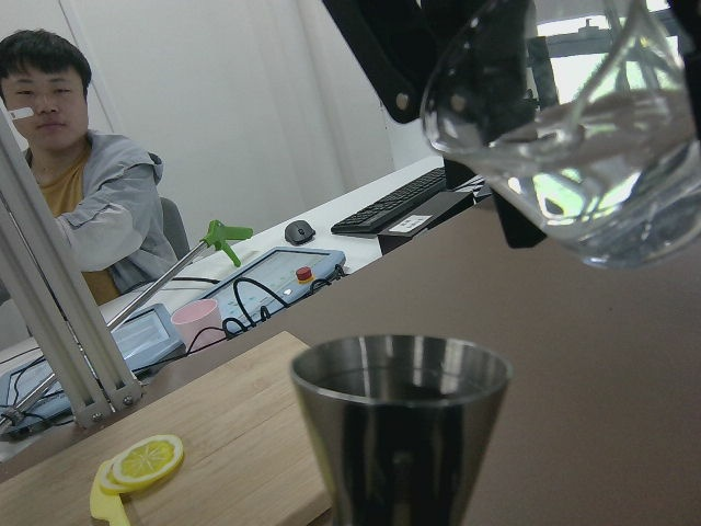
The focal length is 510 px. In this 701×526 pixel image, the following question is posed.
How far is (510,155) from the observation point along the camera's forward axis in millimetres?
118

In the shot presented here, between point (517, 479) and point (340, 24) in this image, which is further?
point (517, 479)

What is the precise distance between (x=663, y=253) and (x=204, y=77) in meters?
2.588

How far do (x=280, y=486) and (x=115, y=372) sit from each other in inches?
10.22

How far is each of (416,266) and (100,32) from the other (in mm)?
2087

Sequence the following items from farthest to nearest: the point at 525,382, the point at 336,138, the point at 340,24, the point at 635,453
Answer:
the point at 336,138, the point at 525,382, the point at 635,453, the point at 340,24

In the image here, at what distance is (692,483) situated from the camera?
0.314 meters

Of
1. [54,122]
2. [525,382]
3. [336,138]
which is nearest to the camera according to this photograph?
[525,382]

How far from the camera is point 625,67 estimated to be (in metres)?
0.102

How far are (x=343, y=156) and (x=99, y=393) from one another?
2154 mm

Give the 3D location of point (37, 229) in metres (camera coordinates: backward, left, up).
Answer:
(-0.473, 0.291, 0.034)

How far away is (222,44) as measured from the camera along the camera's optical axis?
244.8 cm

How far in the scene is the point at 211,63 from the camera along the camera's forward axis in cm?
243.6

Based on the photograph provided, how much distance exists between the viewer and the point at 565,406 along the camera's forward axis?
1.312 feet

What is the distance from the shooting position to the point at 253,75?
256.8 cm

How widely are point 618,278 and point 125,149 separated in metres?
1.131

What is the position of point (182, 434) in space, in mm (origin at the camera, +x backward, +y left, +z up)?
(-459, 152, -152)

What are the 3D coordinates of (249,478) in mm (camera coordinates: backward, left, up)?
(-390, 78, -163)

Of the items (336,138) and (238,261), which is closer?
(238,261)

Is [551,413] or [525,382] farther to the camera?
[525,382]

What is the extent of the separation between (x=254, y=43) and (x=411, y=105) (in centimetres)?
268.1

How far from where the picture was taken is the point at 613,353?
0.441m

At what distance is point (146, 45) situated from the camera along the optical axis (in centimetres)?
225.2
